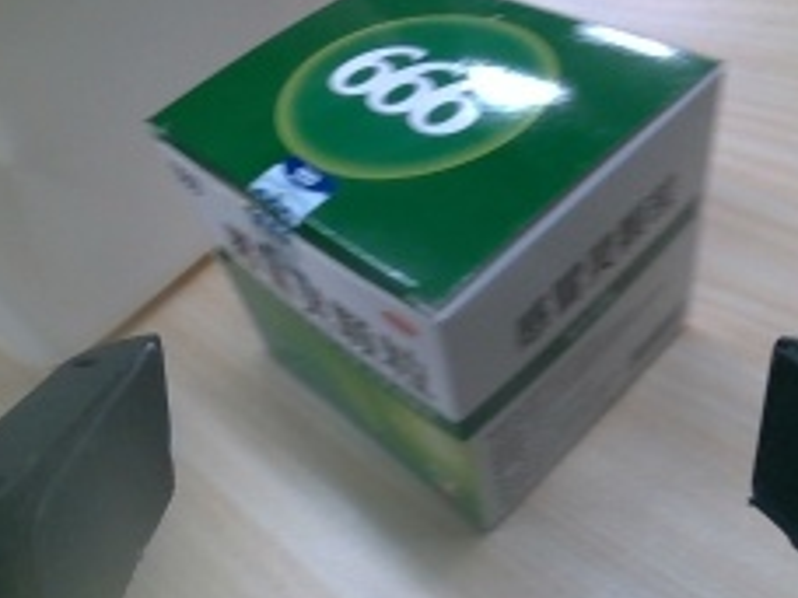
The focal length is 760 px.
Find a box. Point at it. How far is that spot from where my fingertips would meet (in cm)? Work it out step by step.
Where the fingertips would meet: pixel (454, 372), depth ≈ 11.2 cm
Box: pixel (460, 225), depth ≈ 12.2 cm
Ahead = object depth − fingertip depth = 12.2 − 11.2 = 1.0 cm
Right of the fingertips ≈ 0.2 cm
Down from the fingertips ≈ -2.3 cm
Distance = √(ahead² + right² + down²) = √(1.0² + 0.2² + (-2.3)²) = 2.5 cm
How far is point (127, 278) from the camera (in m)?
0.222
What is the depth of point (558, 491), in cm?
17.3
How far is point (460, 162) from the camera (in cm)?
13.1
